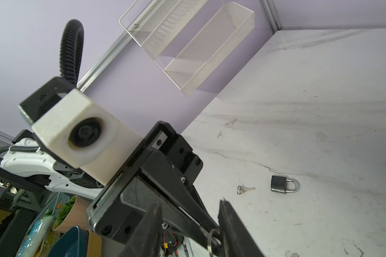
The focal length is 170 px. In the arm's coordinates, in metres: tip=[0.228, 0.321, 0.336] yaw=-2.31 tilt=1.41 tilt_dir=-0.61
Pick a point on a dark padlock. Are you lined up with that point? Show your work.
Dark padlock: at (283, 184)
Going straight down, the gripper lands at: (205, 221)
Error right in the image ≈ 0.023 m
Error up in the image ≈ 0.144 m
Image right, in the arm's axes = (cos(yaw), sin(yaw)) = (cos(-2.31), sin(-2.31)) = (-0.674, -0.739)
Image up, in the arm's axes = (-sin(yaw), cos(yaw)) = (0.739, -0.674)
Move = error right × image right + error up × image up = 0.023 × (-0.674, -0.739) + 0.144 × (0.739, -0.674) = (0.091, -0.114) m
New position = tip + move = (0.228, 0.321) + (0.091, -0.114) = (0.319, 0.207) m
Distance to move = √(0.091² + (-0.114)²) = 0.146 m
Lined up (within 0.02 m)? 0.146 ≥ 0.02, so no
